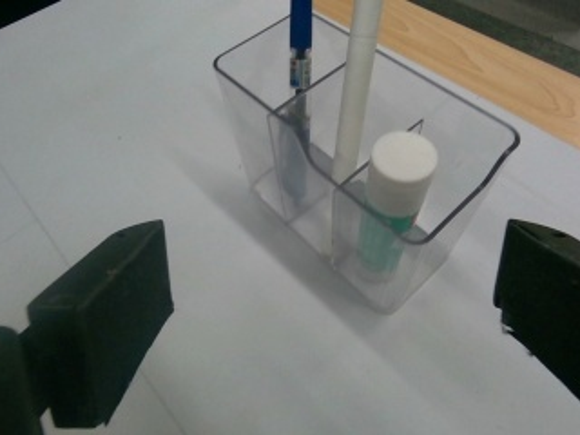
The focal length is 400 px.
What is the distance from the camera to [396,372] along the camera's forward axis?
203 mm

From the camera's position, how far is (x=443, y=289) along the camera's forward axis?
22.4 centimetres

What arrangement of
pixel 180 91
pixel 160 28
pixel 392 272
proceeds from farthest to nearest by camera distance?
pixel 160 28 > pixel 180 91 > pixel 392 272

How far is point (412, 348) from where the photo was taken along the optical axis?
8.20 inches

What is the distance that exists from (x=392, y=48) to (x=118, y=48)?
0.257 meters

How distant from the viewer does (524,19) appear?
4.504 feet

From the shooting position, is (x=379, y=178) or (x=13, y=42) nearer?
(x=379, y=178)

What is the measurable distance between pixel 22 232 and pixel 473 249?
29.4cm

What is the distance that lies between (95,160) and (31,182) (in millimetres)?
47

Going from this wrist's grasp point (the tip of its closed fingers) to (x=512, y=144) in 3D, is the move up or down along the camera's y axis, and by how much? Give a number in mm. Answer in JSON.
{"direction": "up", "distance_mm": 34}

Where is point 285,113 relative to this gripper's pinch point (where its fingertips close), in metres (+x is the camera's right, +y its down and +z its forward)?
(-0.013, -0.053, 0.065)

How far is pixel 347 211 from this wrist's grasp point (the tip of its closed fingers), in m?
0.057

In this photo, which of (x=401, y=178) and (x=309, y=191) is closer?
(x=401, y=178)

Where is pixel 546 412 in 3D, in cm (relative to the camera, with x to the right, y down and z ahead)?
(12.4, 9.5, 18.8)

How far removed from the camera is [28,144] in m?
0.311

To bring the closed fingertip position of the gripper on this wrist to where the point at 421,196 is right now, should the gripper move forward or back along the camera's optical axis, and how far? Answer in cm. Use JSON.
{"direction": "forward", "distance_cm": 4.3}

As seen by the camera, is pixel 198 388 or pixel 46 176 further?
pixel 46 176

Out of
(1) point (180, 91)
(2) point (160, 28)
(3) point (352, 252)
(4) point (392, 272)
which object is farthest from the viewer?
(2) point (160, 28)

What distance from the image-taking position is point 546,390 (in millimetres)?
193

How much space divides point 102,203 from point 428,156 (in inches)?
8.76

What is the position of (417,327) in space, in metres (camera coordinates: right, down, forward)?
(0.070, 0.060, 0.214)

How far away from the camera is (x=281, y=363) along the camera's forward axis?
210mm

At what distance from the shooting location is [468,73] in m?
0.345

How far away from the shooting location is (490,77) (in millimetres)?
341

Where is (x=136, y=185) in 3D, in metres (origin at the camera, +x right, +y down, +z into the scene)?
(-0.109, -0.023, 0.281)

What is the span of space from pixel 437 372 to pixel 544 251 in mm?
145

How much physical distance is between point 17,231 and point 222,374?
0.177m
